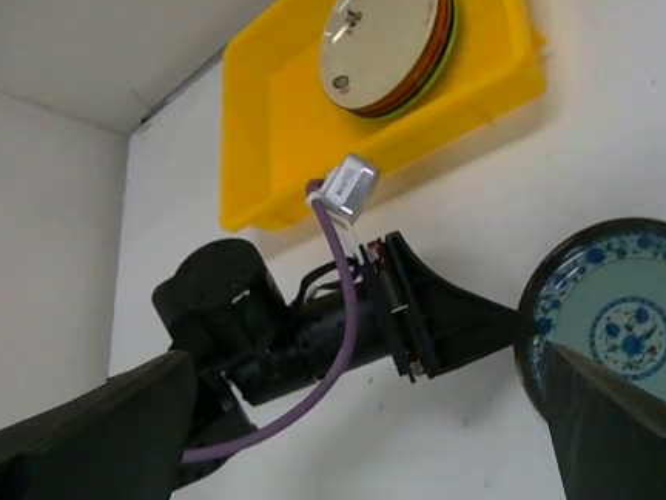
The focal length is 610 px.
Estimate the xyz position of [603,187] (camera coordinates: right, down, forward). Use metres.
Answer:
(0.189, -0.044, 0.413)

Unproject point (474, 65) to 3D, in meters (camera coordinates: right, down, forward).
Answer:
(0.123, -0.159, 0.527)

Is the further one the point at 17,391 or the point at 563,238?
the point at 17,391

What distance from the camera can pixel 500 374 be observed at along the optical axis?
0.438 metres

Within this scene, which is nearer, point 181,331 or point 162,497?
point 162,497

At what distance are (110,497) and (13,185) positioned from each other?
977 mm

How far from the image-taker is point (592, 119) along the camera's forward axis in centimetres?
43.2

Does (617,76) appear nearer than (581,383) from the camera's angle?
No

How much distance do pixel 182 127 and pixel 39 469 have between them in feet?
2.881

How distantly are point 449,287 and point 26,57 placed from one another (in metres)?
0.799

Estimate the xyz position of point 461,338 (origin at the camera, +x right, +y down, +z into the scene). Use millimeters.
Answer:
(86, 59, 400)

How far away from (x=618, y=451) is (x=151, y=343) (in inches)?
31.58

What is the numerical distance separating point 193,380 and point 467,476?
344 mm

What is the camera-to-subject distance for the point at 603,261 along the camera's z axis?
0.393 meters

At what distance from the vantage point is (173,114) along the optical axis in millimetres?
953

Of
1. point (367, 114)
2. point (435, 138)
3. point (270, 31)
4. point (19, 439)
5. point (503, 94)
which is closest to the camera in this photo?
point (19, 439)

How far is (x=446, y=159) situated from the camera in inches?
20.75

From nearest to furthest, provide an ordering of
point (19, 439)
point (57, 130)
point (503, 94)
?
point (19, 439), point (503, 94), point (57, 130)

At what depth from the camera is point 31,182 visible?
0.986 m

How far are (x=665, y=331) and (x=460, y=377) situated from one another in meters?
0.160

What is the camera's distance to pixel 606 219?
0.404 meters

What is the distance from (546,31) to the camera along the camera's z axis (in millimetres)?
482

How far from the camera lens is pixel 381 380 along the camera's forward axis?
0.521 meters
